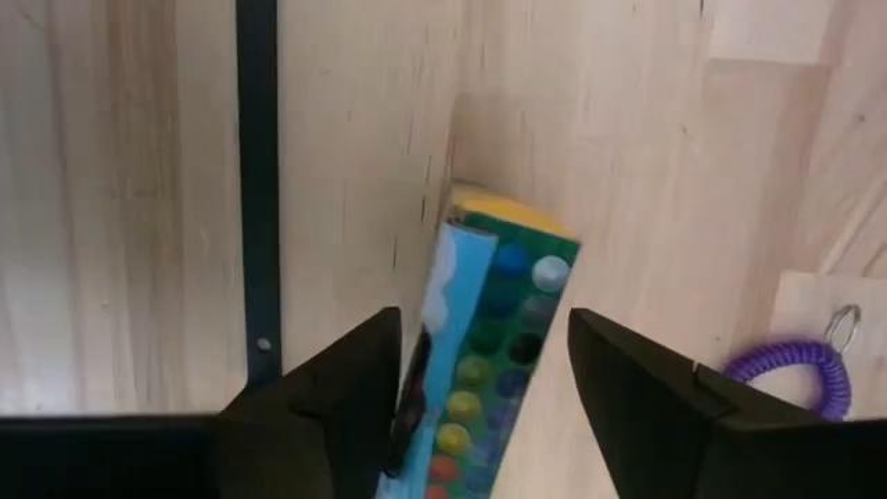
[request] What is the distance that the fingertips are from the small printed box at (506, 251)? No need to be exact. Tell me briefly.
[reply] Around 3 cm, I'd say.
